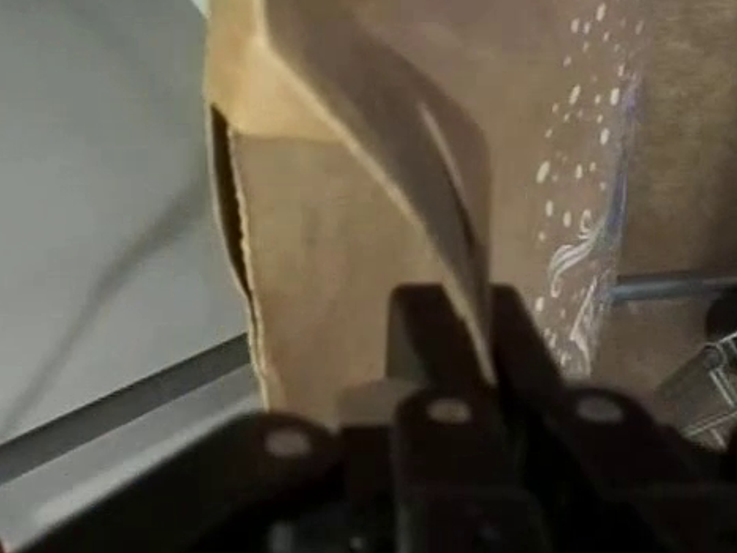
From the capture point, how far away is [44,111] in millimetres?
1325

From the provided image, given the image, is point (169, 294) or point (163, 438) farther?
point (169, 294)

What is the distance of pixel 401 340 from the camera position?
155 millimetres

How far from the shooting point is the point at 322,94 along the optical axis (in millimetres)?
160

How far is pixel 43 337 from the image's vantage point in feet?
3.674

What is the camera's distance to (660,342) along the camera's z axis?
148.7 centimetres

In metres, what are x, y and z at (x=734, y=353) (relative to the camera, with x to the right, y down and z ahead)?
(0.378, 0.080, 1.251)

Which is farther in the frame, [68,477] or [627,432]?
[68,477]

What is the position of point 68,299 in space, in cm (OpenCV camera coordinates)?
(-31.0, 2.4, 117.1)

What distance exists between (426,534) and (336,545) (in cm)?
2.6

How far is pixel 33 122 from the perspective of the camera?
1302 millimetres

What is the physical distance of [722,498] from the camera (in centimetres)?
10.8

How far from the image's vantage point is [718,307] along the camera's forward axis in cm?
133.6

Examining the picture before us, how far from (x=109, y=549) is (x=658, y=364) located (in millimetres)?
1450

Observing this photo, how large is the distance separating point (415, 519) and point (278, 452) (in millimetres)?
22

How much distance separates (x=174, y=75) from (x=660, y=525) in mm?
1476

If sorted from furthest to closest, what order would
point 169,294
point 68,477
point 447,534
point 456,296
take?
point 169,294 > point 68,477 > point 456,296 > point 447,534

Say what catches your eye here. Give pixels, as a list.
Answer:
- twisted paper handle (370, 87)
